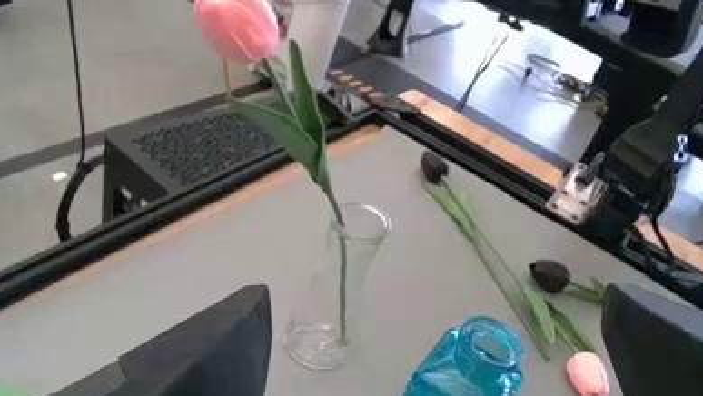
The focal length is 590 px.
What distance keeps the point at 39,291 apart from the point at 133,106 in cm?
193.1

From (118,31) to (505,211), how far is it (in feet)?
8.083

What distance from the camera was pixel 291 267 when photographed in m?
0.582

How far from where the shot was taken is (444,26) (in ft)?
13.339

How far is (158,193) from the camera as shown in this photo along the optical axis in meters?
1.070

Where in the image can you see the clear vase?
(338, 287)

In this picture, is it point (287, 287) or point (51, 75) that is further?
point (51, 75)

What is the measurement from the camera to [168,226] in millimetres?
579

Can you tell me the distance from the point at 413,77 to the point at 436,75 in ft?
0.644

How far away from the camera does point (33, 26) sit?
8.399 feet

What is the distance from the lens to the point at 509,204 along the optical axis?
0.786 m

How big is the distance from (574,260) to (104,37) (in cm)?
249.2

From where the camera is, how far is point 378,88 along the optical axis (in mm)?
3043

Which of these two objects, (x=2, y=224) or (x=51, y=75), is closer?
(x=2, y=224)

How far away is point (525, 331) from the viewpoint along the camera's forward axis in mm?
596

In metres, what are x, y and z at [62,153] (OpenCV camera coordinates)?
(-0.925, -0.142, 1.937)

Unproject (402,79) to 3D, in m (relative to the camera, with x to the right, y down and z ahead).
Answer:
(0.281, -0.647, 3.226)

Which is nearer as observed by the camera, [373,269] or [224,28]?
[224,28]
